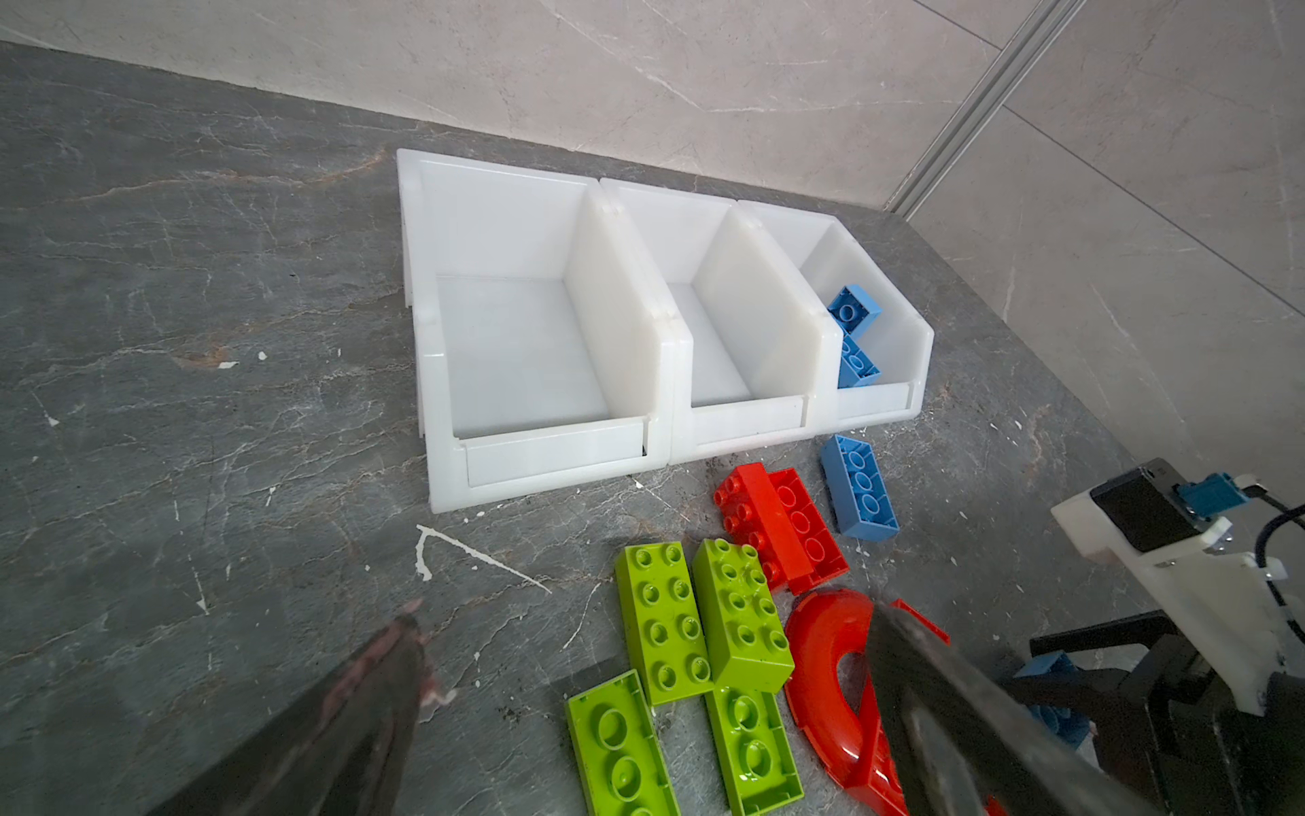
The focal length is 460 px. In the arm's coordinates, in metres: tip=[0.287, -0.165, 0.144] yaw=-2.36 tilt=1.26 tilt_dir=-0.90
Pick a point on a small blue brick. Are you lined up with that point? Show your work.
Small blue brick: pixel (858, 372)
Going straight down, the gripper lands at: (541, 755)
Gap right in the picture ≈ 0.200 m
Gap up in the picture ≈ 0.221 m
Picture right, in the arm's axes = (cos(yaw), sin(yaw)) = (cos(-2.36), sin(-2.36)) = (-0.710, -0.704)
Picture up, in the arm's axes = (-sin(yaw), cos(yaw)) = (0.704, -0.710)
Move = gap right * picture right + gap up * picture up = 0.200 * (-0.710, -0.704) + 0.221 * (0.704, -0.710) = (0.014, -0.298) m
Target = tip + move = (0.287, -0.165) + (0.014, -0.298) = (0.301, -0.463) m
Distance to move = sqrt(0.014^2 + (-0.298)^2) = 0.298 m
Lined up (within 0.02 m)? 0.298 >= 0.02, so no
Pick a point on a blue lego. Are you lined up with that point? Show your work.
Blue lego: pixel (863, 511)
Going straight down, the gripper lands at: (541, 755)
Gap right in the picture ≈ 0.186 m
Gap up in the picture ≈ 0.122 m
Picture right, in the arm's axes = (cos(yaw), sin(yaw)) = (cos(-2.36), sin(-2.36)) = (-0.710, -0.704)
Picture up, in the arm's axes = (-sin(yaw), cos(yaw)) = (0.704, -0.710)
Move = gap right * picture right + gap up * picture up = 0.186 * (-0.710, -0.704) + 0.122 * (0.704, -0.710) = (-0.046, -0.218) m
Target = tip + move = (0.287, -0.165) + (-0.046, -0.218) = (0.241, -0.383) m
Distance to move = sqrt((-0.046)^2 + (-0.218)^2) = 0.223 m
Lined up (within 0.02 m)? 0.223 >= 0.02, so no
